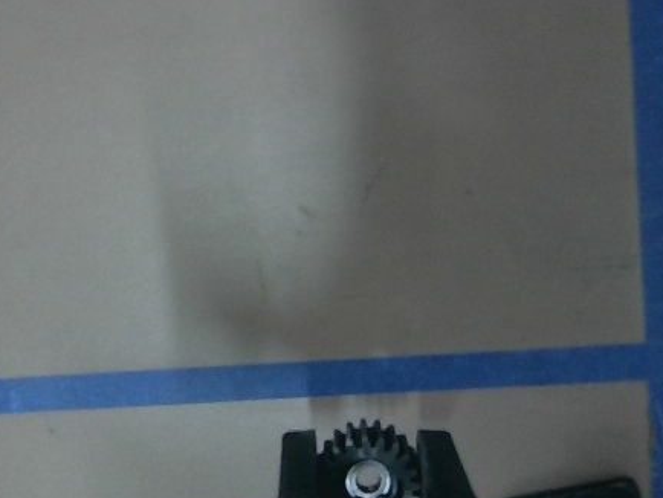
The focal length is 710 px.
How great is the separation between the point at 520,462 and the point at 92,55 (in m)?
0.151

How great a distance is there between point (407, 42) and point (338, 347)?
0.079 meters

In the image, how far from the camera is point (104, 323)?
0.185m

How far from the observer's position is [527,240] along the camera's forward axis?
0.584ft

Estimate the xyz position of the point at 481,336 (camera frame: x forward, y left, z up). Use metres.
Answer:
(0.183, -0.038, -0.022)

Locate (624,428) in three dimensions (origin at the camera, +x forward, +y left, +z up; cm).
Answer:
(18.6, -7.5, -4.6)

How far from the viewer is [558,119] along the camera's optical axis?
0.173 m

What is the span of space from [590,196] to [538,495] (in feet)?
0.257

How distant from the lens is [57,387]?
18.8 centimetres

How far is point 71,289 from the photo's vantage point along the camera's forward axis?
0.183 meters

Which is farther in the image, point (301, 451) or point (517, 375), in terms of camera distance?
point (517, 375)

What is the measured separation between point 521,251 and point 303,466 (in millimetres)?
77

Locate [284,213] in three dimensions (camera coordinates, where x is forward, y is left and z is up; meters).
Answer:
(0.178, 0.012, 0.009)

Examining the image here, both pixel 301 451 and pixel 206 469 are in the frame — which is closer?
pixel 301 451

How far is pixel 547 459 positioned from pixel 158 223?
118 mm

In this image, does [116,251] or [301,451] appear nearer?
[301,451]

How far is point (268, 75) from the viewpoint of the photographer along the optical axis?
0.172 meters

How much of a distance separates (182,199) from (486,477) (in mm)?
107

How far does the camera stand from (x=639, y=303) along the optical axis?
180 mm

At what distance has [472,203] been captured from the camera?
0.580 ft

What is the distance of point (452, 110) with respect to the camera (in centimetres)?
17.3
